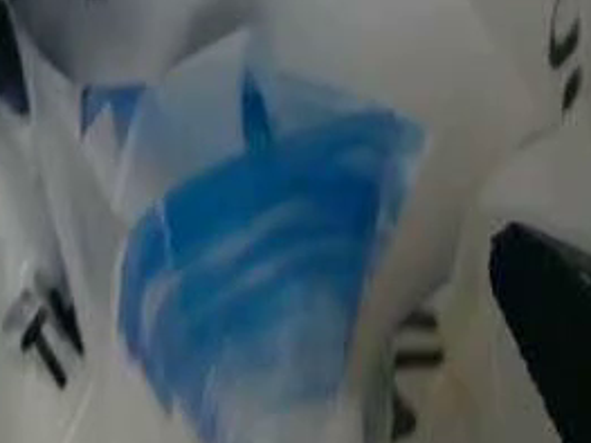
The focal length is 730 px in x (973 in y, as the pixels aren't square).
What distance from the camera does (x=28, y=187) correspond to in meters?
0.292

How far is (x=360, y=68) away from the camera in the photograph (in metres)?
0.373

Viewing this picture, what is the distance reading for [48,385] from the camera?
28.8cm

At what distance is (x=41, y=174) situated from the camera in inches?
11.62

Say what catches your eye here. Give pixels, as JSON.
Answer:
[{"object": "garbage bag", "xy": [326, 304]}]

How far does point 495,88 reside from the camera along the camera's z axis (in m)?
0.416

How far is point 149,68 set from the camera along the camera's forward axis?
0.325m
